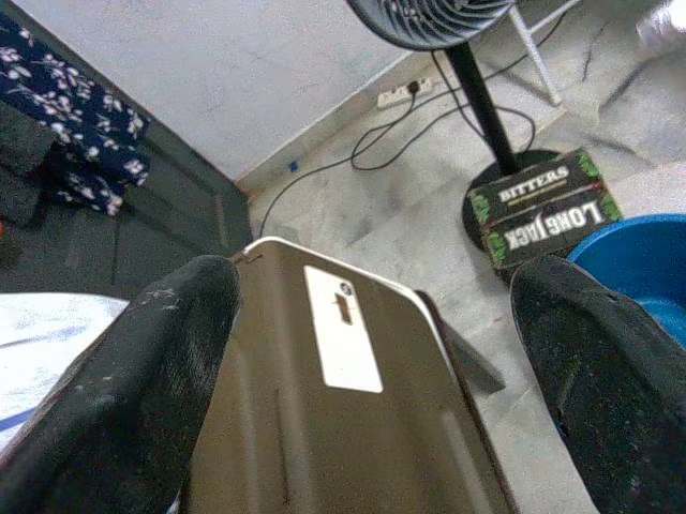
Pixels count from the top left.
[request] Give me the depth of the green-and-black box @ (542,215). Tell me briefly.
[reply] Relative to the camera, the green-and-black box @ (542,215) sits at a depth of 81.0 centimeters.
[request] Looking at this photo, is pixel (188,152) or pixel (434,421) farther from where the picture was taken? Tell me briefly.
[reply] Ranking pixel (188,152) and pixel (434,421) by depth, the farther comes out as pixel (188,152).
[request] Is pixel (84,30) further away from the camera than pixel (21,403)? (yes/no)
[reply] Yes
